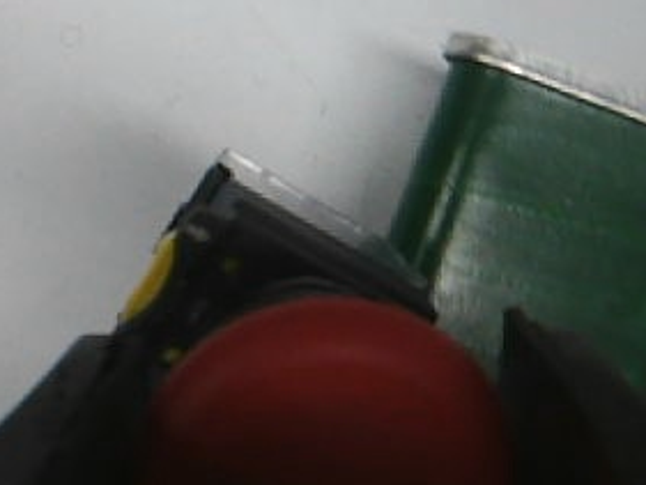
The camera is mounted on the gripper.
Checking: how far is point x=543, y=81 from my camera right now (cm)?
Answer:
about 21.9 cm
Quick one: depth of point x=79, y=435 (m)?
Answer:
about 0.100 m
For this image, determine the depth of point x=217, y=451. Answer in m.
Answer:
about 0.112 m
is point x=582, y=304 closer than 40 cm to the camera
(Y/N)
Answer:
Y
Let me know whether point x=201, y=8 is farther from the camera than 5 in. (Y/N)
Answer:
Y
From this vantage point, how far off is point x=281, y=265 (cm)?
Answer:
about 15.3 cm
